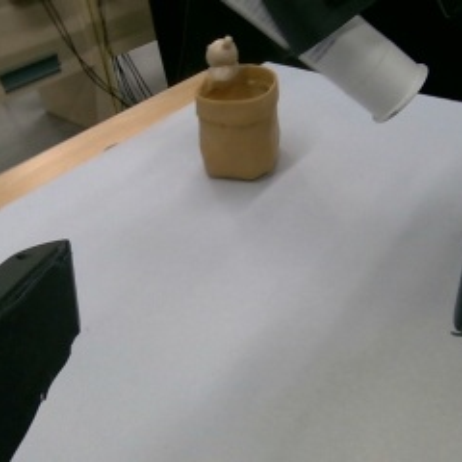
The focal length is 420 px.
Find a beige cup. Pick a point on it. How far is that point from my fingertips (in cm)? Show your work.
Where the fingertips would meet: at (255, 259), depth ~ 11.4 cm
Beige cup: at (237, 112), depth ~ 32.0 cm
Forward = object depth - fingertip depth = 32.0 - 11.4 = 20.6 cm
Right of the fingertips ~ 0.4 cm
Down from the fingertips ~ -9.8 cm
Straight-line distance = sqrt(forward**2 + right**2 + down**2) = sqrt(20.6**2 + 0.4**2 + (-9.8)**2) = 22.8 cm
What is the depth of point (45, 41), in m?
1.334
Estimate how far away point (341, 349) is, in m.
0.237
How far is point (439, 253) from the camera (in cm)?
28.5
